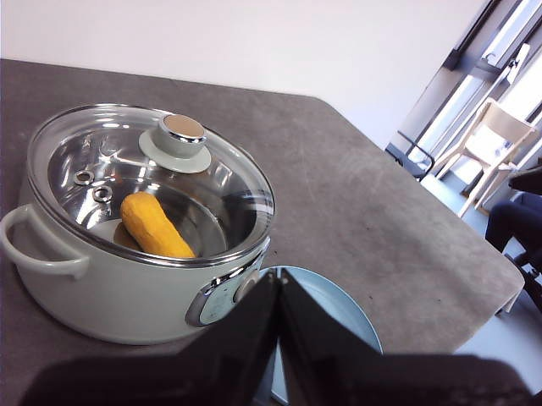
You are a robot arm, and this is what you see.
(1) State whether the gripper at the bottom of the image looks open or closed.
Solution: The gripper looks closed, with its dark fingers meeting at the tips.
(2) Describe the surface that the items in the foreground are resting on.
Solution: They are resting on a dark grey-brown tabletop.
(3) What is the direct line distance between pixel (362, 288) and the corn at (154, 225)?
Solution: 346 mm
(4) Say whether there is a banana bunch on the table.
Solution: No, there is no banana bunch on the table.
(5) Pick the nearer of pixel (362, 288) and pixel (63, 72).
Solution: pixel (362, 288)
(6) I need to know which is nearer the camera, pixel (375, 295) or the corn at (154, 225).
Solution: the corn at (154, 225)
